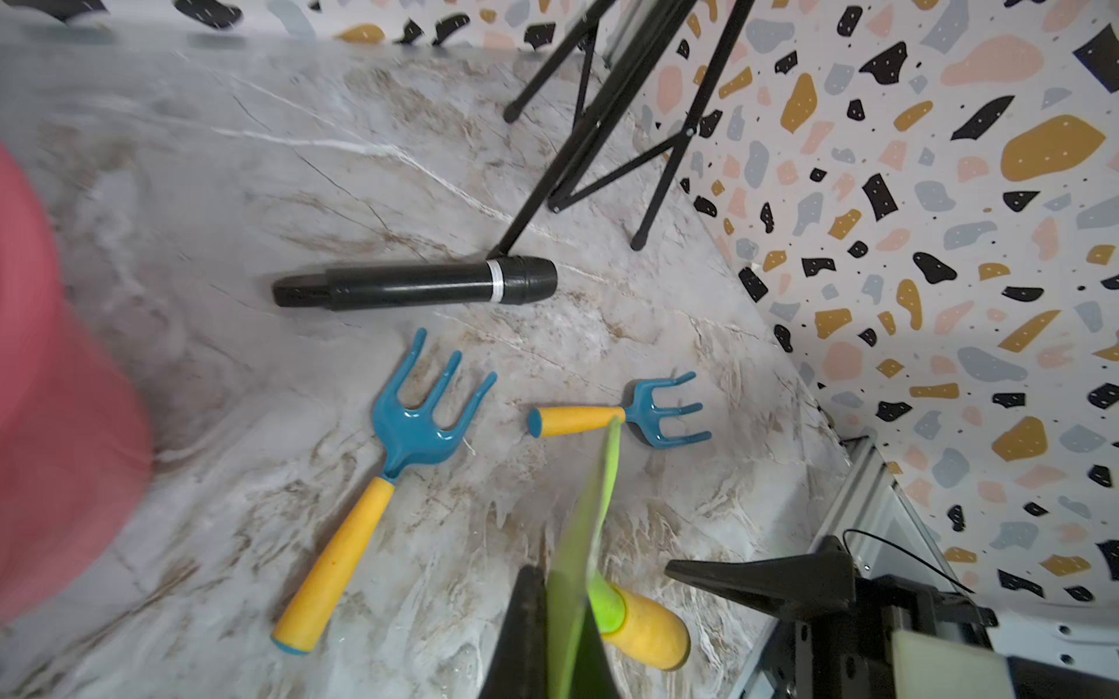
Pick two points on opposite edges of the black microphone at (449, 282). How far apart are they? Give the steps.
Actual size ~ 22.9 cm
Edge pixels: (272, 289), (556, 279)
Size in pixels = sqrt((556 - 272)**2 + (289 - 279)**2) = 284 px
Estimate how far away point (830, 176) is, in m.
0.545
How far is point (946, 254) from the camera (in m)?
0.495
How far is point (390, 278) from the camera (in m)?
0.316
